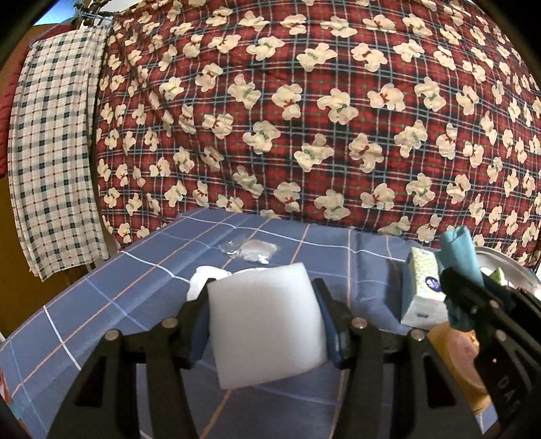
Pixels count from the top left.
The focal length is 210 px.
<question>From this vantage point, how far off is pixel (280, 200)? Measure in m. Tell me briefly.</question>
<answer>Pixel (280, 200) is at a depth of 0.453 metres.</answer>
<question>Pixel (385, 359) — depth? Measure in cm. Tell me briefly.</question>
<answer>Pixel (385, 359) sits 6.2 centimetres from the camera.</answer>
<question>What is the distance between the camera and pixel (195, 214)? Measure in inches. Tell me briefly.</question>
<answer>From the viewpoint of this photo, pixel (195, 214) is 19.1 inches away.</answer>
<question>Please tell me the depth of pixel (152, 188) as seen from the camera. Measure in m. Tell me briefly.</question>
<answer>Pixel (152, 188) is at a depth of 0.561 metres.</answer>
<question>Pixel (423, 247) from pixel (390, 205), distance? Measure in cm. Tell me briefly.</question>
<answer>Pixel (423, 247) and pixel (390, 205) are 13.0 centimetres apart.</answer>
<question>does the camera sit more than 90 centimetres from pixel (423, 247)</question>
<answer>no</answer>
